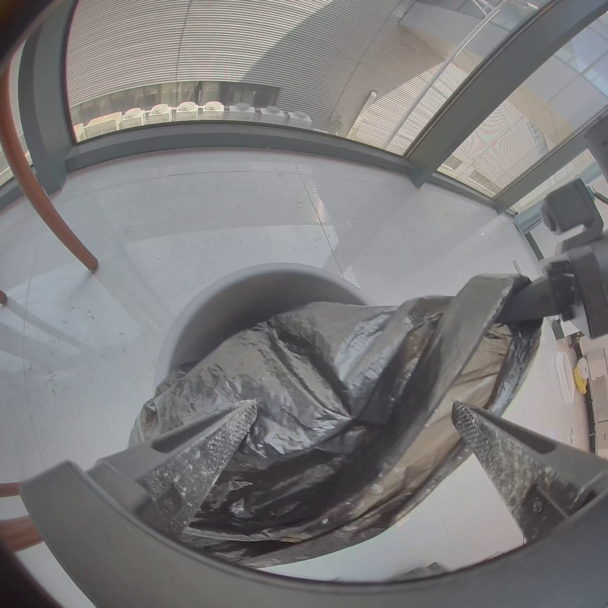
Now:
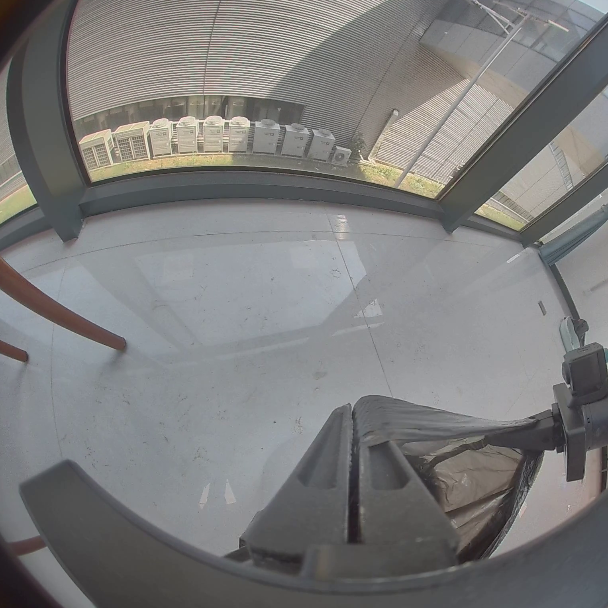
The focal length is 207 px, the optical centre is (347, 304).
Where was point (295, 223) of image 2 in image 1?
[263, 166]
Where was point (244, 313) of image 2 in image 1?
[210, 233]
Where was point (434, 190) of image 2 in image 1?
[402, 149]
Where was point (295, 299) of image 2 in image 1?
[260, 223]
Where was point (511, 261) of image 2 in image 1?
[484, 222]
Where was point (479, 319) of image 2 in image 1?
[450, 262]
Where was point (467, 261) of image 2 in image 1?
[436, 213]
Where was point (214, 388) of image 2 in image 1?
[175, 297]
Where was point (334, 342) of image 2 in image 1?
[297, 260]
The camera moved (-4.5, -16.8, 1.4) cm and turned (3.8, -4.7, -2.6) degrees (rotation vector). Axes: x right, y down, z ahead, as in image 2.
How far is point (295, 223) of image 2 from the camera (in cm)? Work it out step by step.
Same point in image 1: (263, 166)
Lens distortion: too large to triangulate
Estimated depth ≈ 58.4 cm
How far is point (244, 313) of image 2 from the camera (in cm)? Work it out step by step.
Same point in image 1: (210, 233)
Lens distortion: too large to triangulate
Estimated depth ≈ 42.7 cm
